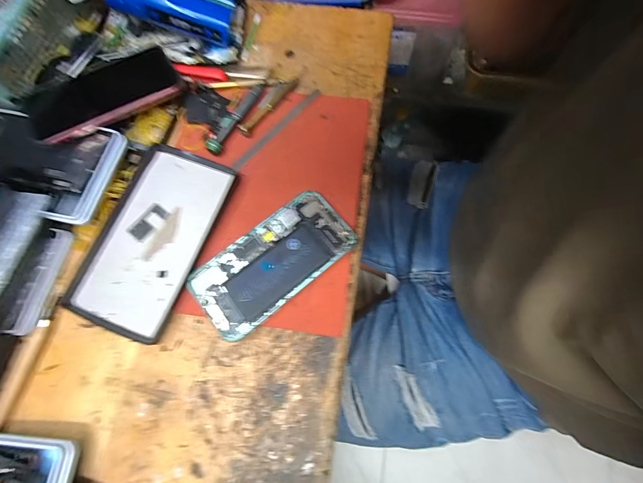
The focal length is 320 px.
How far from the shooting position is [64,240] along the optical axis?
0.997 ft

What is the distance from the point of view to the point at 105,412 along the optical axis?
0.266 metres

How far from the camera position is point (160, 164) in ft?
1.076

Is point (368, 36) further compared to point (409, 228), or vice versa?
point (409, 228)

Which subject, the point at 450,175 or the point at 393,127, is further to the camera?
the point at 393,127

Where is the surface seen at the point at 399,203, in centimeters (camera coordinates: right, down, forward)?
(12.3, -5.9, 49.7)

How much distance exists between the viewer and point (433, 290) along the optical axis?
1.456 ft

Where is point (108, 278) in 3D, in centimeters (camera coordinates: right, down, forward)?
(-19.9, 3.5, 29.4)

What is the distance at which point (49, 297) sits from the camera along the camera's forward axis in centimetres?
29.2

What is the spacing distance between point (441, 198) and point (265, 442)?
1.262 feet

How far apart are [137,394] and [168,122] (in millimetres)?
274

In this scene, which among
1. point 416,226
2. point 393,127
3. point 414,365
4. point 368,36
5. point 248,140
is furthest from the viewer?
point 393,127

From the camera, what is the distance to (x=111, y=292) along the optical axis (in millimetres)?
290

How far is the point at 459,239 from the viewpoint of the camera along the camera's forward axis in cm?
39.3

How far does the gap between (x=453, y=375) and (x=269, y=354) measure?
0.271 metres

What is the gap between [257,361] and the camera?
277 millimetres

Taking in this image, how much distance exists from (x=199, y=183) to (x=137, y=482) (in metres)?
0.259

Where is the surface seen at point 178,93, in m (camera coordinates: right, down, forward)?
(-0.149, -0.154, 0.330)

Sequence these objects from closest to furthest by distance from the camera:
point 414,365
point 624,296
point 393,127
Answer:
1. point 624,296
2. point 414,365
3. point 393,127

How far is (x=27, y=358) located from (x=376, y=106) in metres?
0.416

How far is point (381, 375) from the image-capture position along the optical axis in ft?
1.457

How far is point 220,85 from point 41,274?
0.848 ft
